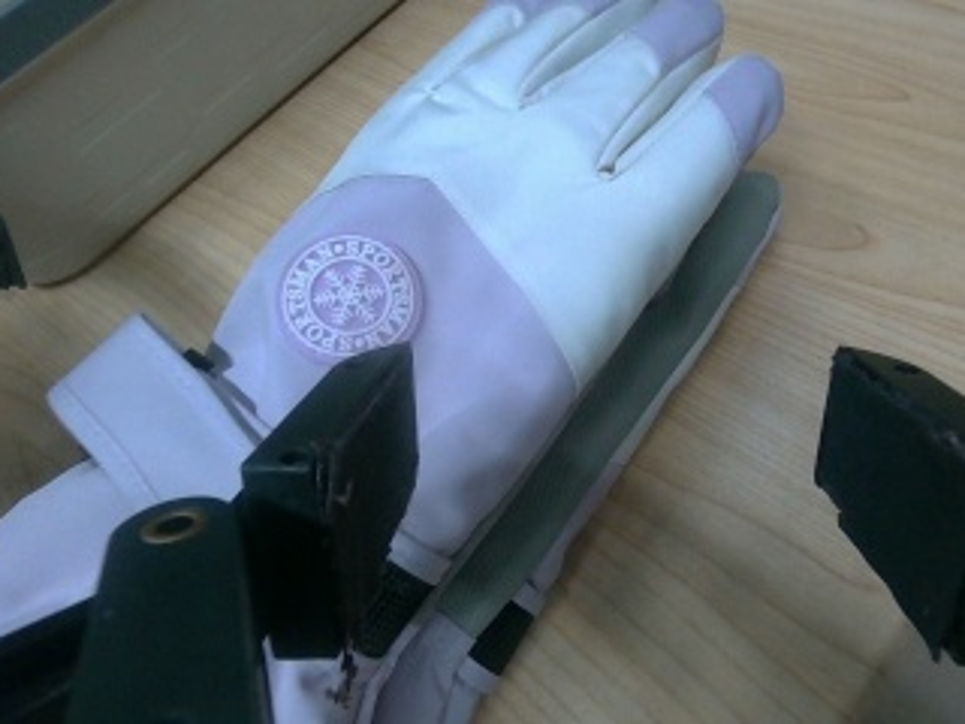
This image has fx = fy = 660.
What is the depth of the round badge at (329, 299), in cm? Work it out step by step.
Real span ≈ 3.0 cm
Edges: (281, 313), (415, 276)
Span in the image = √((415 − 281)² + (313 − 276)²) = 139 px
Distance from the camera = focal length × real span ÷ span in the image = 660 × 3.0 ÷ 139 = 14.2 cm
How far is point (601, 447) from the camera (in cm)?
17.5
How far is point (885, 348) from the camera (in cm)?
18.4
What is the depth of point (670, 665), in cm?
15.7
